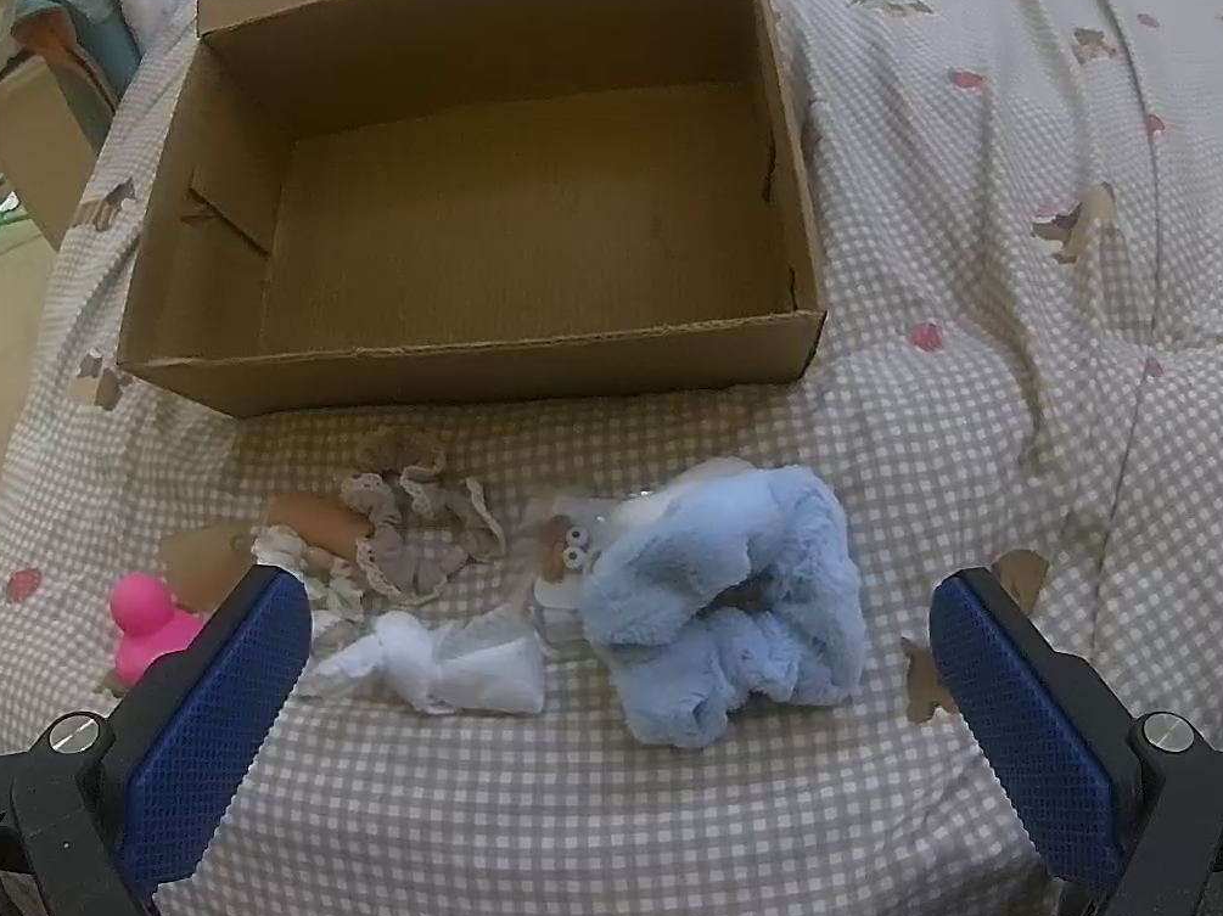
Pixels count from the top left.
<question>To widen the gap between the pink soft toy and the blue plush, which way in the picture should the pink soft toy be slid, left or right?</question>
<answer>left</answer>
<question>In this photo, which way should my eyes move to go from the blue plush to the pink soft toy, left or right?</question>
<answer>left</answer>
